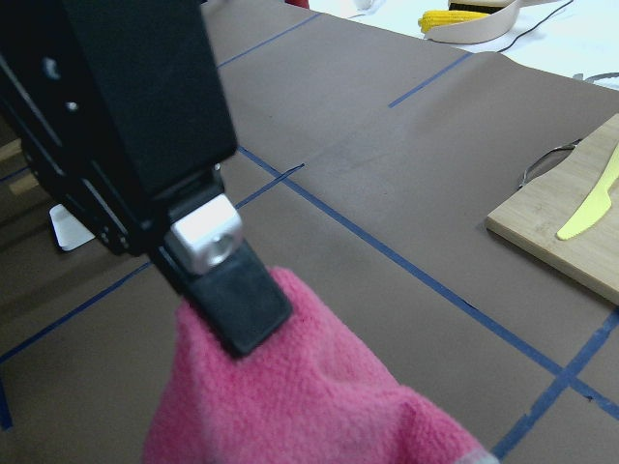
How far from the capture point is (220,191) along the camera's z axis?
139mm

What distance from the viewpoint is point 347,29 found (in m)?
0.912

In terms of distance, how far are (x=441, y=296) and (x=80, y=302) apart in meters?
0.407

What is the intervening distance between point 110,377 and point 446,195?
0.411m

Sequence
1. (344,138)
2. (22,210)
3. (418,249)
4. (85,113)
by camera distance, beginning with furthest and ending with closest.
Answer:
(22,210) > (344,138) > (418,249) > (85,113)

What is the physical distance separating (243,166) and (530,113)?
0.401 meters

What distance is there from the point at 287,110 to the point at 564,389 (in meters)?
0.553

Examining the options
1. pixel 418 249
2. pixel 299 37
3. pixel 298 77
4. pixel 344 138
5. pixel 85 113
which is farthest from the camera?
pixel 299 37

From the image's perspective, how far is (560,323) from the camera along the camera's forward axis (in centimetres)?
38.8

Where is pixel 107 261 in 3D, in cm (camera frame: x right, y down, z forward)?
(-25.6, 3.9, 56.5)

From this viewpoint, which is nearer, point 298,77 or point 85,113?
point 85,113

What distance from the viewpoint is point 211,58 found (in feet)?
0.388

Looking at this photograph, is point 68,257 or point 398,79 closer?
point 68,257

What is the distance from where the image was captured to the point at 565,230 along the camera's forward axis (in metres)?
0.433

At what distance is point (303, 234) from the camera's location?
528 millimetres

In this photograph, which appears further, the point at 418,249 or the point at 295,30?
the point at 295,30

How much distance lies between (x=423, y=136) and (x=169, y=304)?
1.285 ft

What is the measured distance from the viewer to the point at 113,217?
0.142 meters

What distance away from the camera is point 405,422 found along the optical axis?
139 millimetres

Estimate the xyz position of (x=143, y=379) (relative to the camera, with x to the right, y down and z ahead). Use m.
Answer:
(-0.162, 0.145, 0.434)

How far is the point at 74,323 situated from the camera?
503mm

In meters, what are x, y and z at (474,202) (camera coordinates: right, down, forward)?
(0.186, -0.032, 0.508)

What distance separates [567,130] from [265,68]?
543mm
